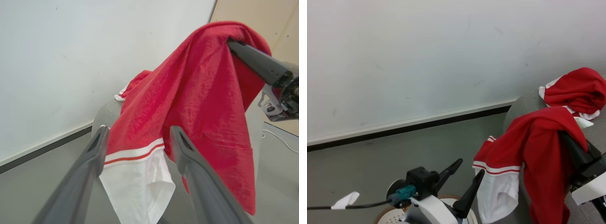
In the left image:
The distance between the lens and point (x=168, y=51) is 1163 mm.
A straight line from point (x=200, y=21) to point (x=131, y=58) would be 871 mm long.
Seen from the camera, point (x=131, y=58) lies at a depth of 882 mm.
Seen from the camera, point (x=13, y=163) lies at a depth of 572 mm.
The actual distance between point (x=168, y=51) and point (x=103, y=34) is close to 606 mm.
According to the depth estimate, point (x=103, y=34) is 674 mm from the camera.
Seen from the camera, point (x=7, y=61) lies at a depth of 431 mm.
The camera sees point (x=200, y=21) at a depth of 1367 mm.
